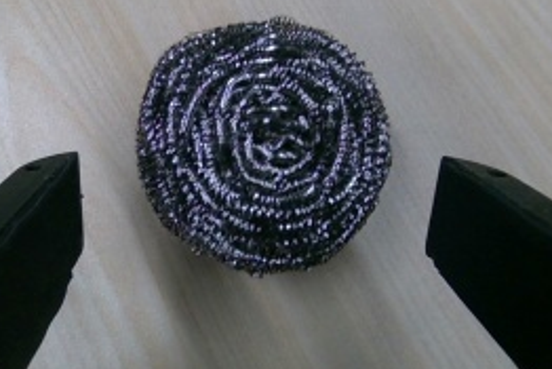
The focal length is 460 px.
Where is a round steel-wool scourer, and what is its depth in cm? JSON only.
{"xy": [264, 144], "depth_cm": 9.9}
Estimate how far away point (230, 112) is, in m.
0.10
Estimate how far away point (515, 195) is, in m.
0.07
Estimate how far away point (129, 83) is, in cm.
14.2
